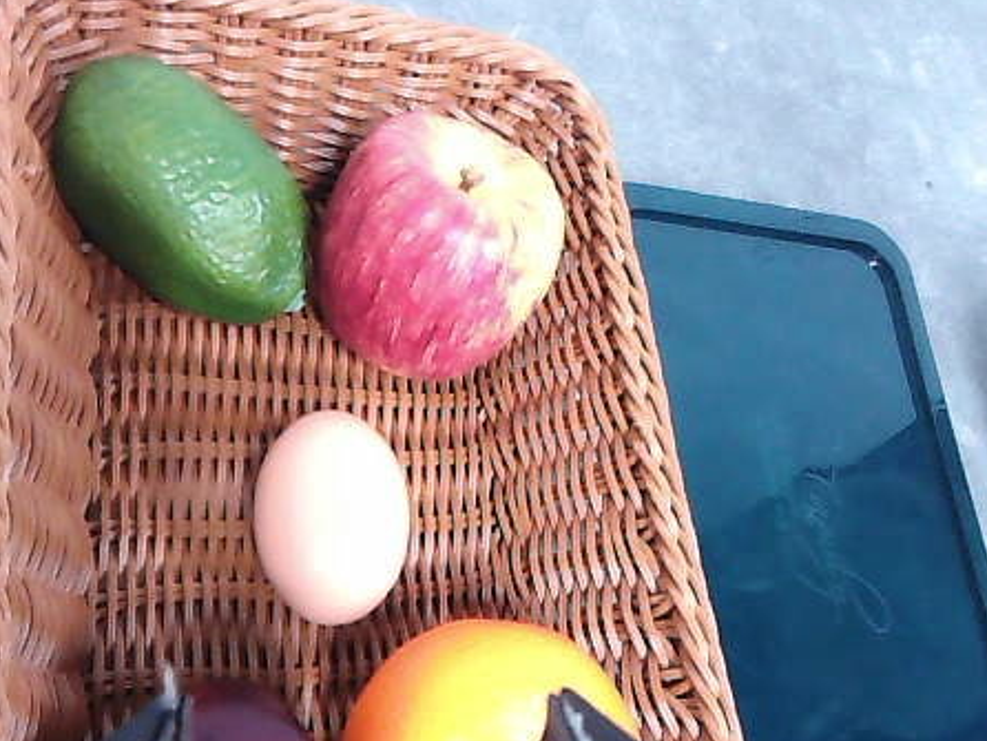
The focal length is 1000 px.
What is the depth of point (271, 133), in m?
0.332
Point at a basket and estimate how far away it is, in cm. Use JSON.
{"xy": [116, 416], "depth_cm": 29.6}
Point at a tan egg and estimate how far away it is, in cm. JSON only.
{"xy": [333, 492], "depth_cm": 26.9}
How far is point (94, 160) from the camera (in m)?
0.272
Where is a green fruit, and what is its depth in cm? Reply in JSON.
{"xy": [169, 182], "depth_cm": 26.8}
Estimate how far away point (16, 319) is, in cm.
24.3
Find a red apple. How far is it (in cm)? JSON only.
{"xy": [445, 217], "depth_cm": 27.2}
